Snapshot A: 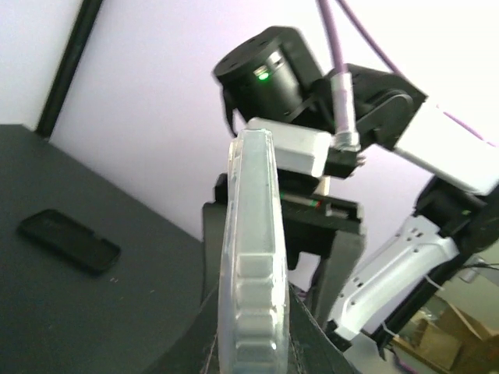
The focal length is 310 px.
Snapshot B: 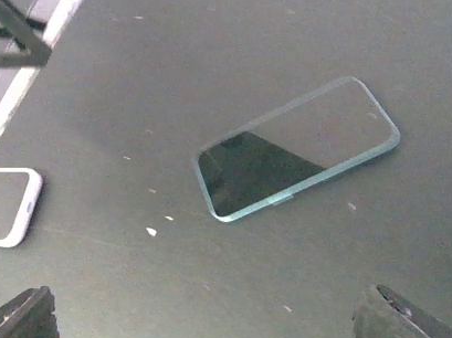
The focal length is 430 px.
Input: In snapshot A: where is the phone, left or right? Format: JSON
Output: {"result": "left"}
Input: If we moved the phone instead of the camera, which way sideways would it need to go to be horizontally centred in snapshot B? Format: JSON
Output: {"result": "left"}
